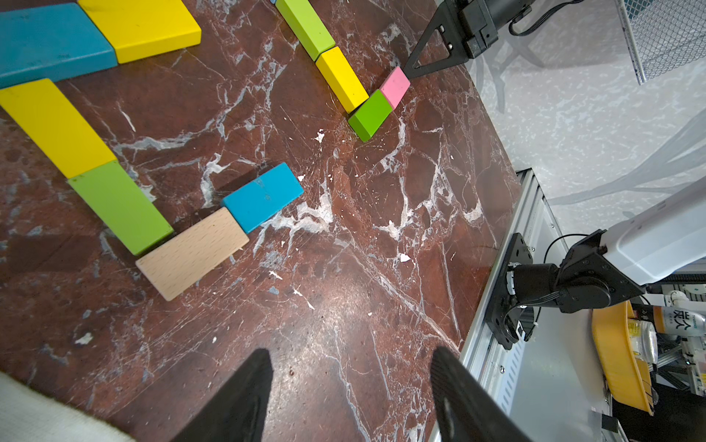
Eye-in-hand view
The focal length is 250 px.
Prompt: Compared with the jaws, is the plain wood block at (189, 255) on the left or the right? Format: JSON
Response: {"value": "left"}

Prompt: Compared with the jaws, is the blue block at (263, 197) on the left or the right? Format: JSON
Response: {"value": "left"}

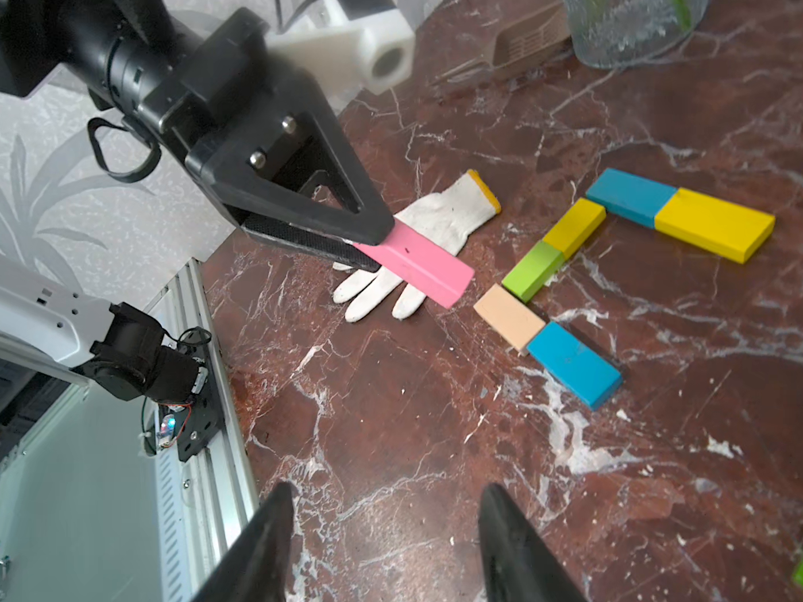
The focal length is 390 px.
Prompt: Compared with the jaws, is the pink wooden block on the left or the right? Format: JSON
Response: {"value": "right"}

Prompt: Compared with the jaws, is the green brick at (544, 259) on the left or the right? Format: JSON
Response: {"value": "right"}

